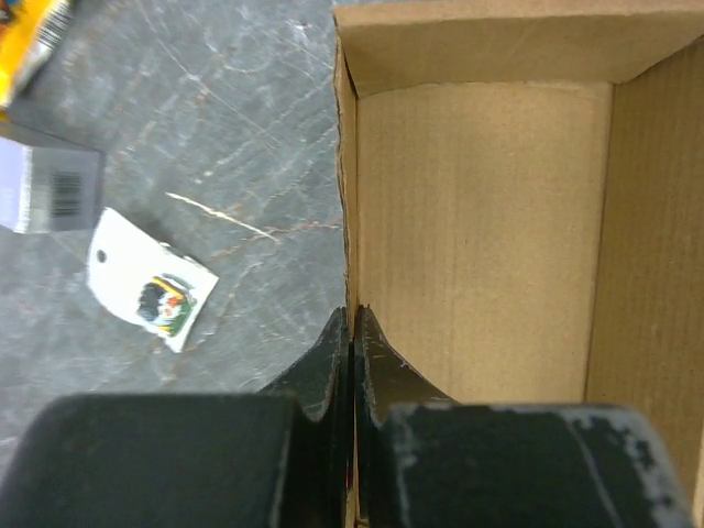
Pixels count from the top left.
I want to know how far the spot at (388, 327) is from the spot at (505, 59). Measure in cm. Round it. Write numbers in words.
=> Nine centimetres.
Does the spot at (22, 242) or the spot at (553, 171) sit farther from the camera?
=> The spot at (22, 242).
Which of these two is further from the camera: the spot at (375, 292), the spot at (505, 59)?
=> The spot at (375, 292).
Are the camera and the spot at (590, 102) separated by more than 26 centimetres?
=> No.
